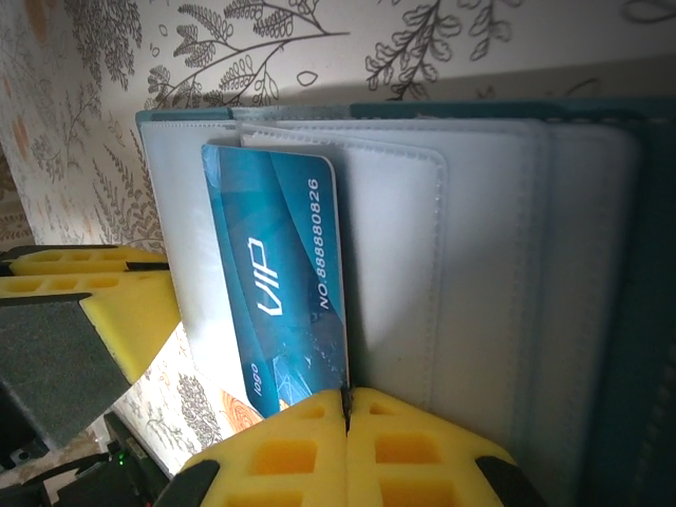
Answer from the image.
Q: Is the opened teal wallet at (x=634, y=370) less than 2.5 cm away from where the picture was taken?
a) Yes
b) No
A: b
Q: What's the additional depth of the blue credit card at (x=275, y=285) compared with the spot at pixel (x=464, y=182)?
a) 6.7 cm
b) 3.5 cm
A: b
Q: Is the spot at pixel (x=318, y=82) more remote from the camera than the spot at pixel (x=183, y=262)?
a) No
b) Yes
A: a
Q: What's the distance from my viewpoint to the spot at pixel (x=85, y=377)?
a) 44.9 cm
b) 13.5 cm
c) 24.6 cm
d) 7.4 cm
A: b
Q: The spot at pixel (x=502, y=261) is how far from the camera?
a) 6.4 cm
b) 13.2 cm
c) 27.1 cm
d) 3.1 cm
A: a
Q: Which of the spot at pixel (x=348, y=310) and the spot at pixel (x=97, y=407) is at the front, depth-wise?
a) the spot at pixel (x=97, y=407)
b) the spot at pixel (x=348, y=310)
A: b
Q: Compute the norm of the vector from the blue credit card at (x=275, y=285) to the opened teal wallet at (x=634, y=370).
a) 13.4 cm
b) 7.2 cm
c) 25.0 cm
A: b
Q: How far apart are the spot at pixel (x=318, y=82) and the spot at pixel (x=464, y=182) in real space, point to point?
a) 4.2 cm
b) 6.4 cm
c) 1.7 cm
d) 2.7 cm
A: a
